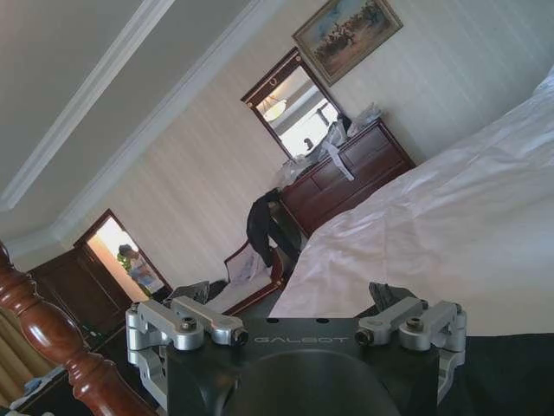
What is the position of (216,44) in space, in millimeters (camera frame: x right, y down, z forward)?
(-584, -1713, 3474)

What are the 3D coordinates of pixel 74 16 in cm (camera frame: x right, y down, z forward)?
(-131.9, -128.7, 221.4)

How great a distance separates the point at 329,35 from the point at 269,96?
0.80 meters

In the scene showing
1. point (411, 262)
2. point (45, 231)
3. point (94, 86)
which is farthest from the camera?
point (45, 231)

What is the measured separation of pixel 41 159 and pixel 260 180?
2157 mm

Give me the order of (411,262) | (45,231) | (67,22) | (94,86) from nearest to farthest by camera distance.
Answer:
(411,262)
(67,22)
(94,86)
(45,231)

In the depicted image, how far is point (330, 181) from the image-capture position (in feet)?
10.06

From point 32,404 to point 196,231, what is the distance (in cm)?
225.4

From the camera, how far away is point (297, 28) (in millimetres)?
3268

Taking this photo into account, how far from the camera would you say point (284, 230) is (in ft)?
9.96

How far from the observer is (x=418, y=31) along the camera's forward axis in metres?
2.99

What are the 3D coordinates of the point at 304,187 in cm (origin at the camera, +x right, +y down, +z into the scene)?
(28.7, -21.3, 315.5)

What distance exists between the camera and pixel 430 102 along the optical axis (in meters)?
3.10

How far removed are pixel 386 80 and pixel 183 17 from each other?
6.190ft

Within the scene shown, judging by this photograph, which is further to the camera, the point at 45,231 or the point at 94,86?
the point at 45,231

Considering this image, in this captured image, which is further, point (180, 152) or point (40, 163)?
point (180, 152)

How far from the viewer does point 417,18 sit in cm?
296.4

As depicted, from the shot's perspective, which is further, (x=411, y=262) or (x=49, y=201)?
(x=49, y=201)

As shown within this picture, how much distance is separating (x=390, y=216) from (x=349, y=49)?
2.63 meters

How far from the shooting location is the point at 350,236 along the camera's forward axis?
1.21m

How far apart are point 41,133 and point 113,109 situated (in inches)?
25.96

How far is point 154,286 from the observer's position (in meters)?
4.69

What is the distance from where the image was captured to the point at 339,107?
3.33m
